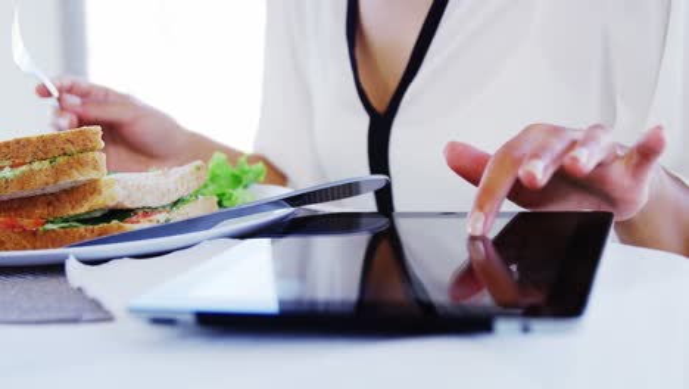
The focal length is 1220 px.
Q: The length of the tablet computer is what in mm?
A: 212 millimetres
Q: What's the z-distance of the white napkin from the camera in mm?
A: 646 millimetres
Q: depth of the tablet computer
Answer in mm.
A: 559 millimetres
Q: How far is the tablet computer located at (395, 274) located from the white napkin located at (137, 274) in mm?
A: 159 millimetres
